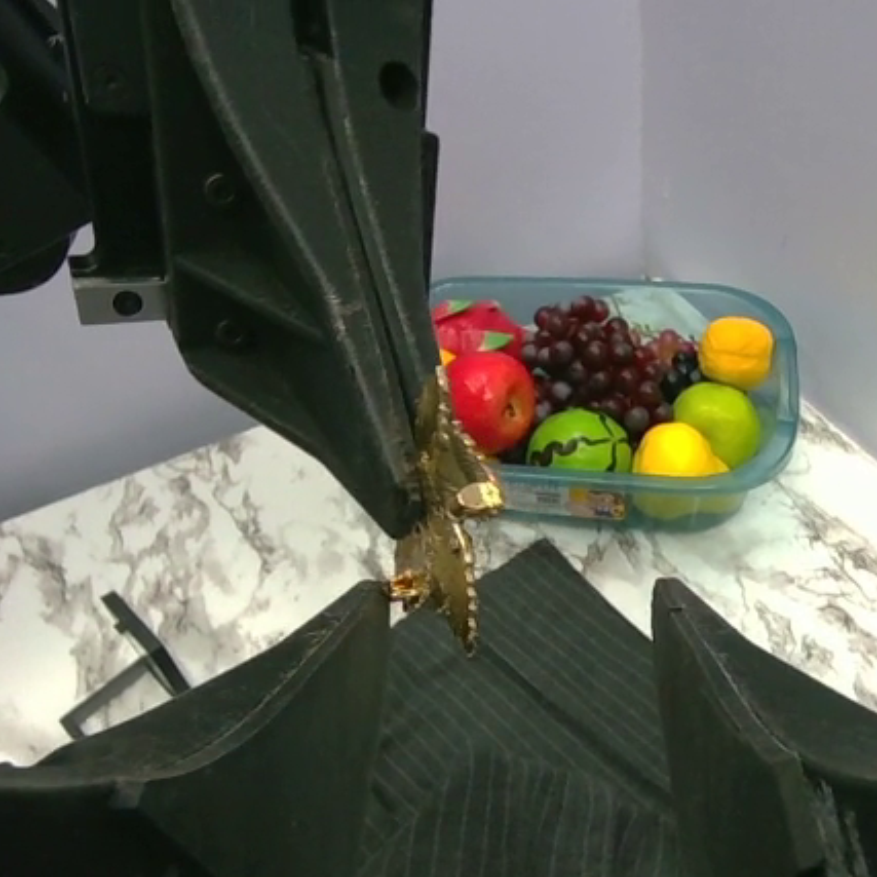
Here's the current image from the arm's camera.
<question>Relative to the fruit container at pixel x=635, y=500, how far left/right, up/down and forward/back is the red apple at pixel x=493, y=397, using the camera's directions? (in cm) Count right and up and forward as positive. Format: JSON</question>
<answer>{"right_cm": -10.5, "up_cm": 7.7, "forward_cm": 0.8}</answer>
<question>Compared with the yellow lemon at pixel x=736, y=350, is the red apple on the right or the left in the picture? Format: JSON</question>
<answer>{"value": "left"}</answer>
<question>with the yellow lemon as reference, is the fruit container at pixel x=635, y=500 up or down in the image
Format: JSON</question>
<answer>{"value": "down"}</answer>
<question>In this gripper camera view, is the yellow lemon too wide to fit between fingers that open to 10 cm? Format: JSON</question>
<answer>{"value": false}</answer>
